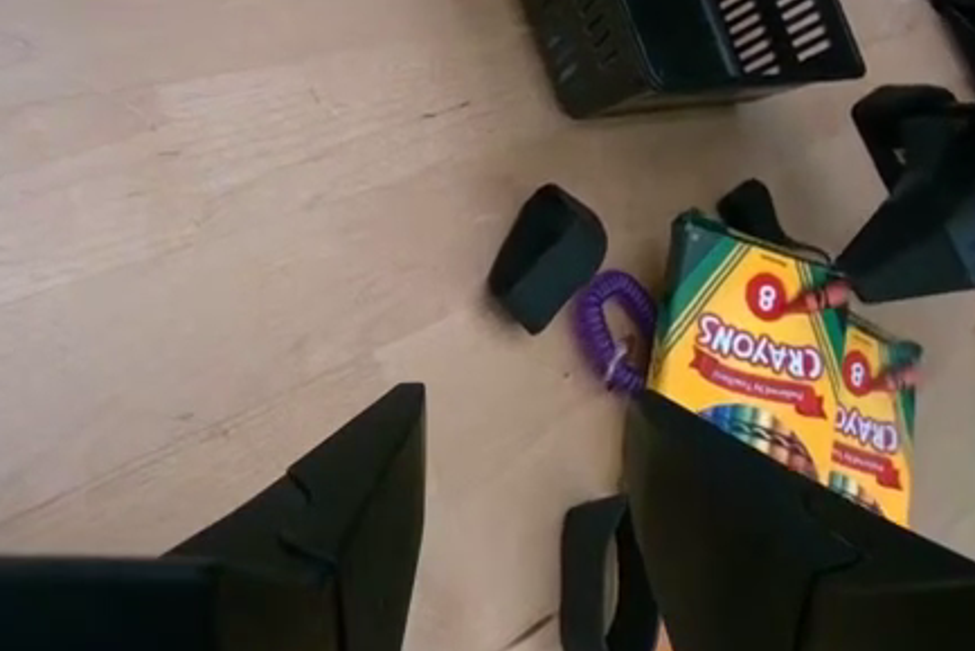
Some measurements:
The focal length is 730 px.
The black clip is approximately 3.4 centimetres in width.
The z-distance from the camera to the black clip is 24.9 centimetres.
